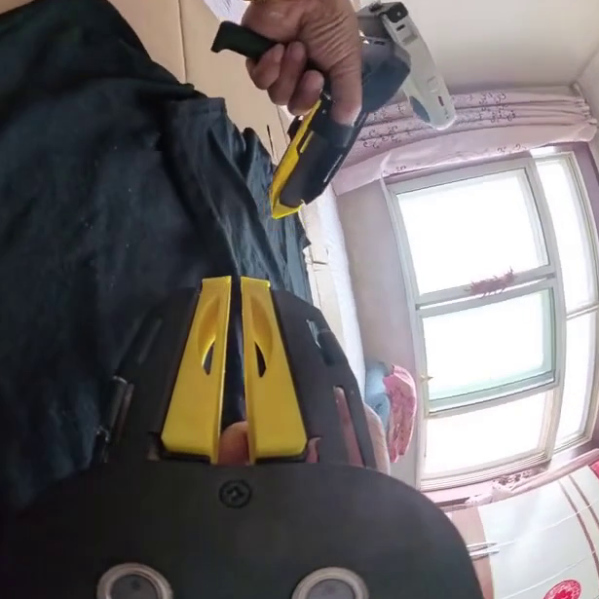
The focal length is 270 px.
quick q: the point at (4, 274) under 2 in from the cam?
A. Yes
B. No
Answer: B.
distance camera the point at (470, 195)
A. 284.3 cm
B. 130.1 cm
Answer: A.
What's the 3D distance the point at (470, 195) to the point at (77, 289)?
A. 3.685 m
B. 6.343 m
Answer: A.
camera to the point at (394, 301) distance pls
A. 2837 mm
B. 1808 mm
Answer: A.
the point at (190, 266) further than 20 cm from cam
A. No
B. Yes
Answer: B.
